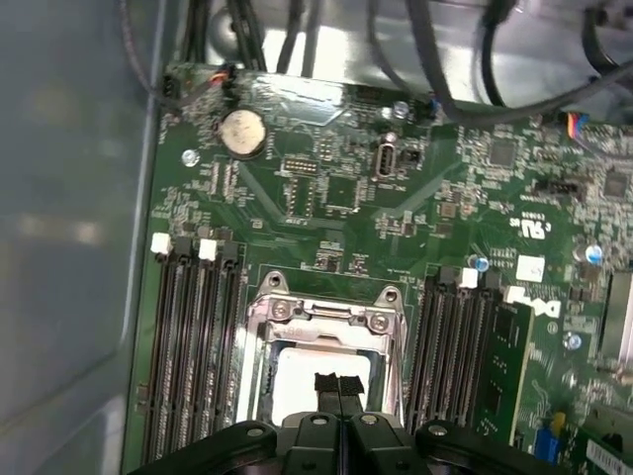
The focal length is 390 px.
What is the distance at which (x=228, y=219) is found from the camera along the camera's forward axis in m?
0.186

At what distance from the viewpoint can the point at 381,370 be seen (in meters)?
0.188

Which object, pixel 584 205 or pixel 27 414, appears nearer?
pixel 27 414

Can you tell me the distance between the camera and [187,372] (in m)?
0.187

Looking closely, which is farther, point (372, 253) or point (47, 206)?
point (372, 253)

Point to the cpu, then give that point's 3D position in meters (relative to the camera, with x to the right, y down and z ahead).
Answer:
(298, 381), at (-0.008, 0.064, 0.179)

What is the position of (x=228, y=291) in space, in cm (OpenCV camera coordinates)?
(-4.1, 2.3, 18.5)

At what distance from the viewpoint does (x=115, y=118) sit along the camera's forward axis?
5.81 inches

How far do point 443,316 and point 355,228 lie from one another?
60mm

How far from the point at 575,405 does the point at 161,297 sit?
0.691ft

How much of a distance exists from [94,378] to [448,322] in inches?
6.20

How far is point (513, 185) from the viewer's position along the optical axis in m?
0.188

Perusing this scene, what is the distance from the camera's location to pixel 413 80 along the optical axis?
0.197 m

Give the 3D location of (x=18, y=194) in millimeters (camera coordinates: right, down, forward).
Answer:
(-79, -13, 103)

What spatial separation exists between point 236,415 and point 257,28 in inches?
7.47

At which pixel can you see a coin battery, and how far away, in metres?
[241, 133], 0.177 metres

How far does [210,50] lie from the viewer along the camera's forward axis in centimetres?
19.8

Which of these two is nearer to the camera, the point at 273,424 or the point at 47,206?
the point at 47,206

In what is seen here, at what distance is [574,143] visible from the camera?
0.617 ft
